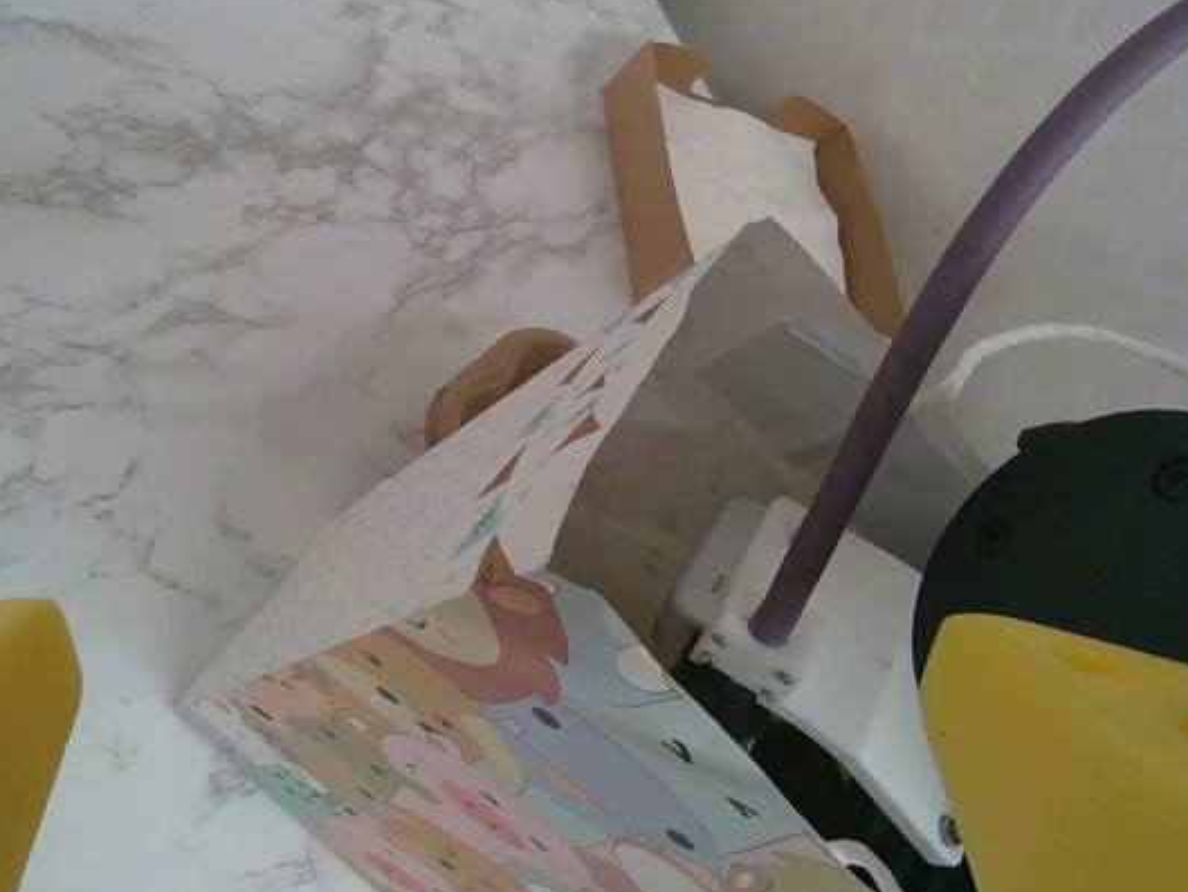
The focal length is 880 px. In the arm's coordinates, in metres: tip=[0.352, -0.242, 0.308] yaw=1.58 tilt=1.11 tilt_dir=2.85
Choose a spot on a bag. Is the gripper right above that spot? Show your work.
Bag: at (519, 744)
Where the gripper would land: (90, 792)
Gap right in the picture ≈ 0.052 m
Gap up in the picture ≈ 0.002 m
Picture right, in the arm's axes = (cos(yaw), sin(yaw)) = (cos(1.58), sin(1.58)) = (-0.009, 1.000)
Picture up, in the arm's axes = (-sin(yaw), cos(yaw)) = (-1.000, -0.009)
Move = gap right · picture right + gap up · picture up = 0.052 · (-0.009, 1.000) + 0.002 · (-1.000, -0.009) = (-0.002, 0.052) m
Goal = tip + move = (0.352, -0.242) + (-0.002, 0.052) = (0.350, -0.190) m
Distance to move = √((-0.002)² + 0.052²) = 0.052 m
Lined up (within 0.02 m)? 0.052 ≥ 0.02, so no
